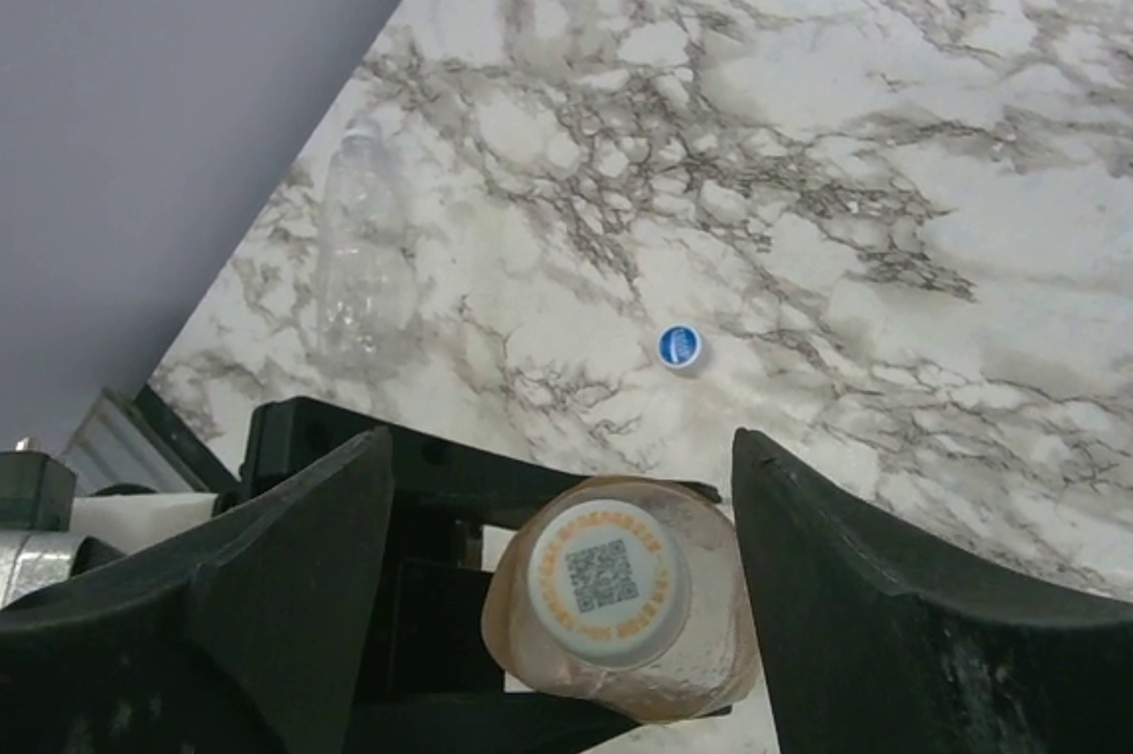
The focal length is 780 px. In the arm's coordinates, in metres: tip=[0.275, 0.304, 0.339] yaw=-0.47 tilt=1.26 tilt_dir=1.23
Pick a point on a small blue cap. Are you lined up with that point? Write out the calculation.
Small blue cap: at (681, 348)
Going straight down, the gripper lands at: (636, 492)
Offset right in the image: about -0.058 m (measured in the arm's xy plane; from this camera angle, the point appears right of the landing spot)
Offset up in the image: about 0.138 m
Image right, in the arm's axes = (cos(yaw), sin(yaw)) = (cos(-0.47), sin(-0.47)) = (0.892, -0.453)
Image up, in the arm's axes = (-sin(yaw), cos(yaw)) = (0.453, 0.892)
Move = offset right * image right + offset up * image up = -0.058 * (0.892, -0.453) + 0.138 * (0.453, 0.892) = (0.011, 0.149) m
New position = tip + move = (0.275, 0.304) + (0.011, 0.149) = (0.286, 0.453) m
Length of the move = sqrt(0.011^2 + 0.149^2) = 0.149 m
Lined up (within 0.02 m)? 0.149 >= 0.02, so no
